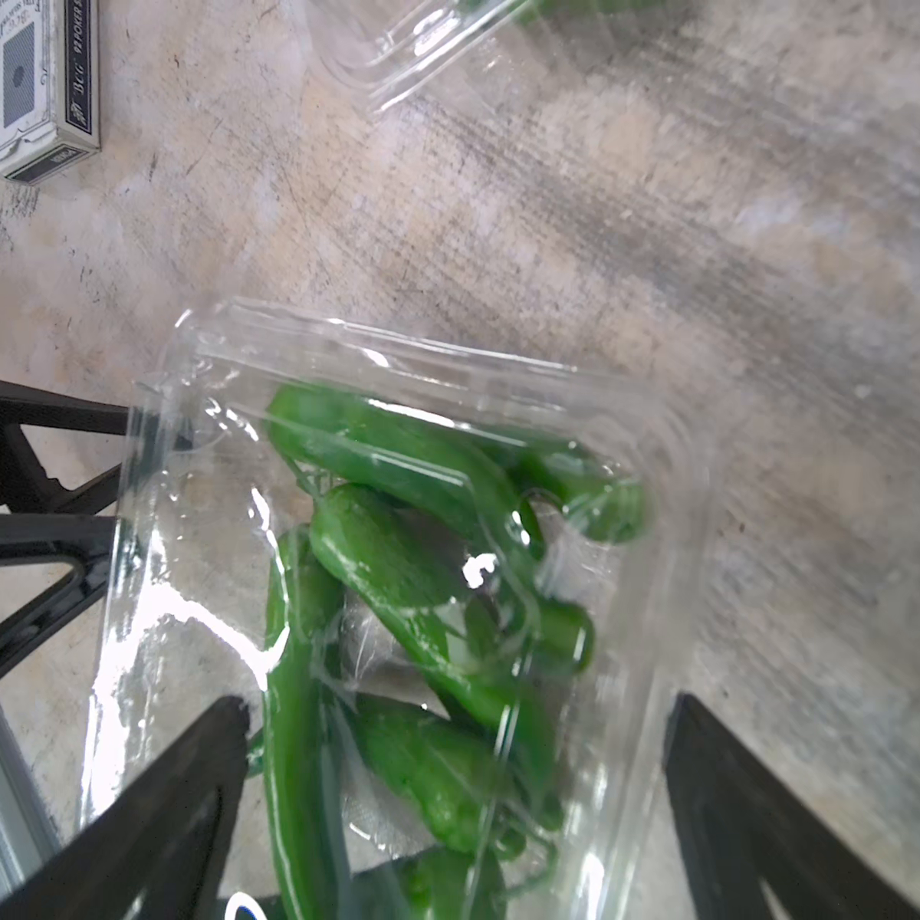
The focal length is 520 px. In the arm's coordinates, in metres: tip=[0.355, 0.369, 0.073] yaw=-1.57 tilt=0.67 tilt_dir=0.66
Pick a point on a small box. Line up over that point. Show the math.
Small box: pixel (44, 33)
Where the gripper would land: (546, 639)
Offset right in the image ≈ -0.223 m
Offset up in the image ≈ 0.226 m
Image right, in the arm's axes = (cos(yaw), sin(yaw)) = (cos(-1.57), sin(-1.57)) = (0.001, -1.000)
Image up, in the arm's axes = (-sin(yaw), cos(yaw)) = (1.000, 0.001)
Move = offset right × image right + offset up × image up = -0.223 × (0.001, -1.000) + 0.226 × (1.000, 0.001) = (0.226, 0.223) m
Target = tip + move = (0.355, 0.369) + (0.226, 0.223) = (0.581, 0.592) m
Length of the move = √(0.226² + 0.223²) = 0.317 m
Lined up before the move (within 0.02 m)? 0.317 ≥ 0.02, so no
